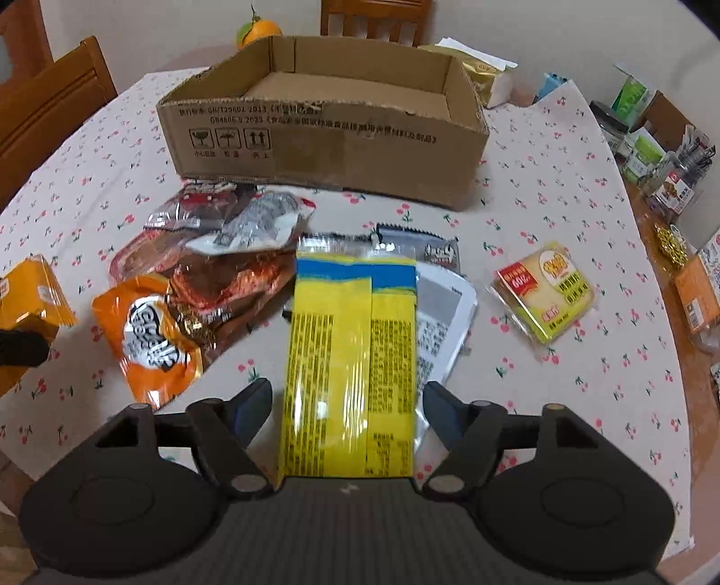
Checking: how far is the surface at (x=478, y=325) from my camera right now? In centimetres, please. Estimated at 20.5 centimetres.
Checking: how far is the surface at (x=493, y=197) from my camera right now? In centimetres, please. Depth: 27.3 centimetres.
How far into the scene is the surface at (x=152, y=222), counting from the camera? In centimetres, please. Somewhere near 18.6 centimetres.
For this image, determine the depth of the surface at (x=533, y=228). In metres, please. Approximately 0.259 metres.
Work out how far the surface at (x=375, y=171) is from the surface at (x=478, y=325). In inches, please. That's roughly 5.3 inches.
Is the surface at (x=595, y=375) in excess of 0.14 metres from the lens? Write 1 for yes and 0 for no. 1
